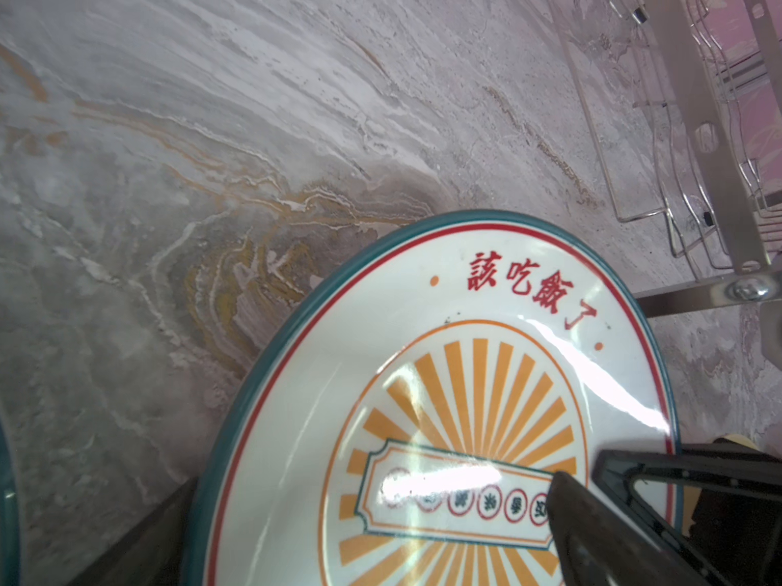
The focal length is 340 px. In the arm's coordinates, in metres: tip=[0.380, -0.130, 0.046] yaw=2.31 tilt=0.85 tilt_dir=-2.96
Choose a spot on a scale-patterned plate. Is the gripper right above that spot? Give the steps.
Scale-patterned plate: pixel (454, 374)
Going straight down, the gripper lands at: (346, 477)
Gap right in the picture ≈ 0.042 m
Gap up in the picture ≈ 0.031 m
Picture right, in the arm's axes = (cos(yaw), sin(yaw)) = (cos(2.31), sin(2.31)) = (-0.674, 0.739)
Picture up, in the arm's axes = (-sin(yaw), cos(yaw)) = (-0.739, -0.674)
Move = gap right × picture right + gap up × picture up = 0.042 × (-0.674, 0.739) + 0.031 × (-0.739, -0.674) = (-0.051, 0.010) m
Goal = tip + move = (0.380, -0.130) + (-0.051, 0.010) = (0.329, -0.120) m
Length of the move = √((-0.051)² + 0.010²) = 0.052 m
Lined up (within 0.02 m)? 0.052 ≥ 0.02, so no
